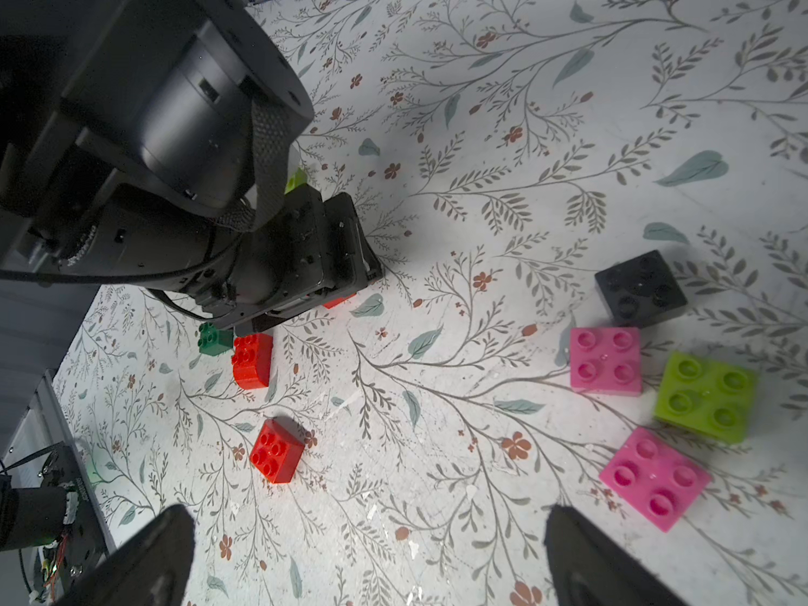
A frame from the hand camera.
what side of the gripper is the lime green brick at pixel <705, 398> on, horizontally speaking, in this image?
right
Quick check: does the pink brick at pixel <651, 475> need to move right to match the stationary gripper's horizontal position? Yes or no?
no
